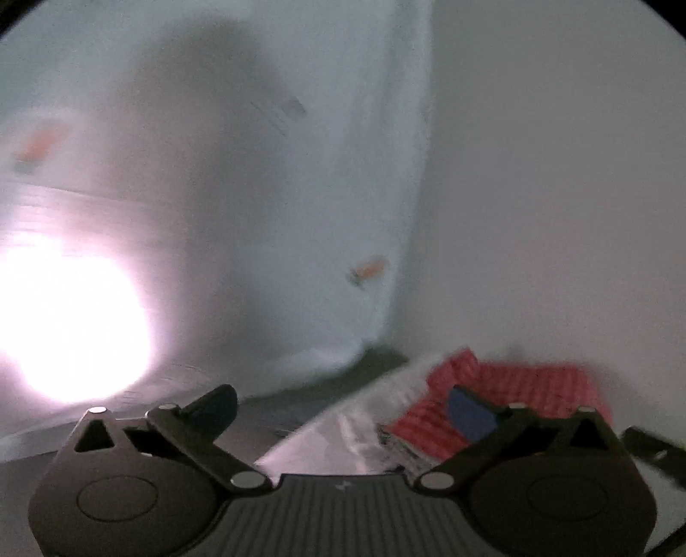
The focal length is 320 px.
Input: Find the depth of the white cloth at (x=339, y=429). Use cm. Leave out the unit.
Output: 36
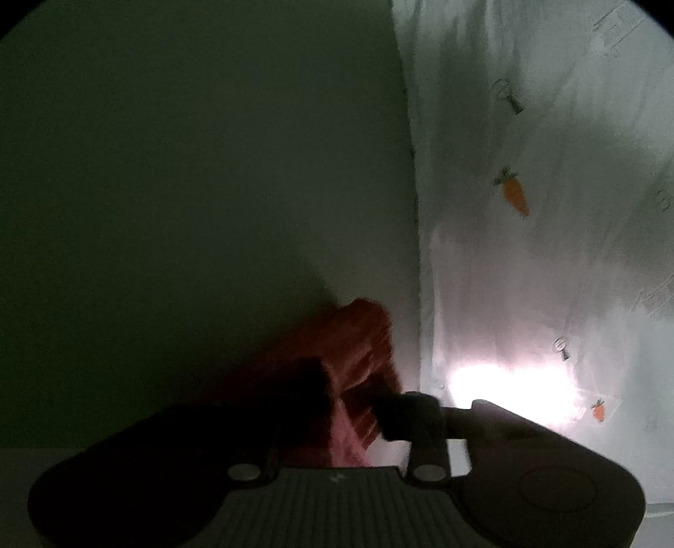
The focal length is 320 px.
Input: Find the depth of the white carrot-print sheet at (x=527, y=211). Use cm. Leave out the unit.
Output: 35
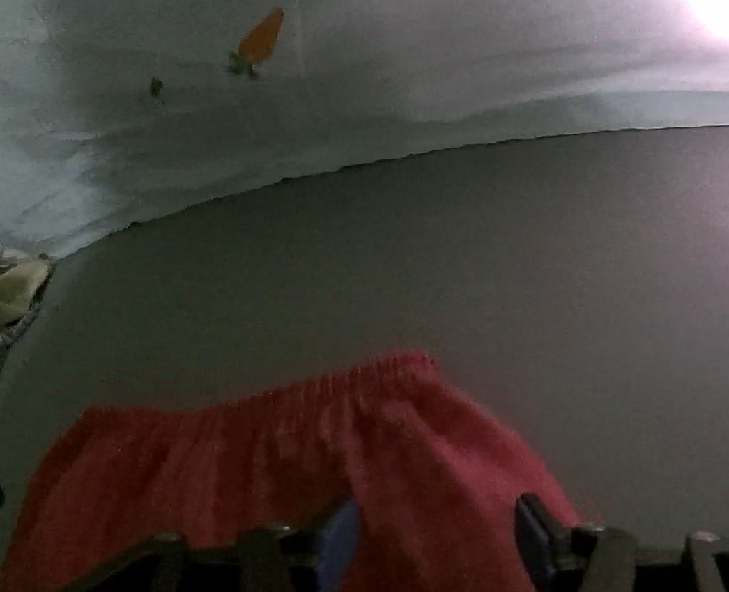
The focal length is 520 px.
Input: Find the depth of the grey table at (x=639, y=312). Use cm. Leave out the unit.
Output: 25
